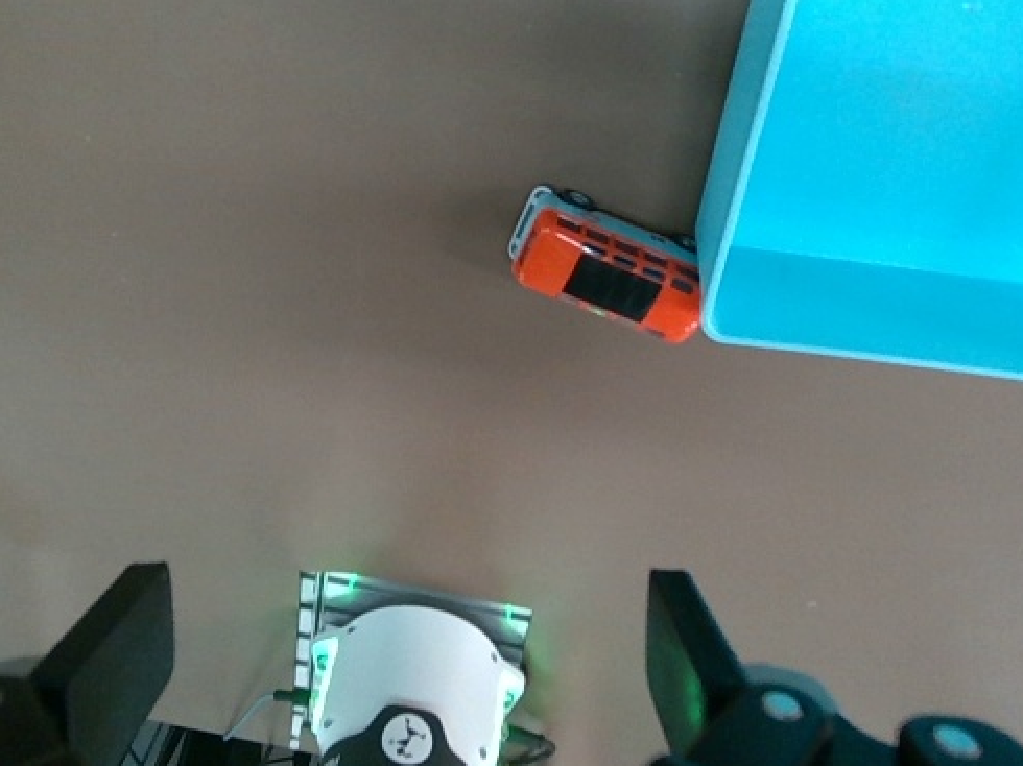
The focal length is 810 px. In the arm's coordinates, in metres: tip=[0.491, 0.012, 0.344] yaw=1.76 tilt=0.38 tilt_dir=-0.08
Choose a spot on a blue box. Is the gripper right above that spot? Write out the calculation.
Blue box: pixel (923, 105)
Going straight down, the gripper lands at: (505, 126)
Gap right in the picture ≈ 0.229 m
Gap up in the picture ≈ 0.016 m
Picture right, in the arm's axes = (cos(yaw), sin(yaw)) = (cos(1.76), sin(1.76)) = (-0.188, 0.982)
Picture up, in the arm's axes = (-sin(yaw), cos(yaw)) = (-0.982, -0.188)
Move = gap right * picture right + gap up * picture up = 0.229 * (-0.188, 0.982) + 0.016 * (-0.982, -0.188) = (-0.059, 0.222) m
New position = tip + move = (0.491, 0.012) + (-0.059, 0.222) = (0.432, 0.234) m
Length of the move = sqrt((-0.059)^2 + 0.222^2) = 0.230 m
Lined up (within 0.02 m)? 0.230 >= 0.02, so no
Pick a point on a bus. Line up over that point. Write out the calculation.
Bus: pixel (606, 270)
Going straight down, the gripper lands at: (505, 126)
Gap right in the picture ≈ 0.059 m
Gap up in the picture ≈ -0.064 m
Picture right, in the arm's axes = (cos(yaw), sin(yaw)) = (cos(1.76), sin(1.76)) = (-0.188, 0.982)
Picture up, in the arm's axes = (-sin(yaw), cos(yaw)) = (-0.982, -0.188)
Move = gap right * picture right + gap up * picture up = 0.059 * (-0.188, 0.982) + (-0.064) * (-0.982, -0.188) = (0.052, 0.070) m
New position = tip + move = (0.491, 0.012) + (0.052, 0.070) = (0.543, 0.082) m
Length of the move = sqrt(0.052^2 + 0.070^2) = 0.087 m
Lined up already (within 0.02 m)? 0.087 >= 0.02, so no
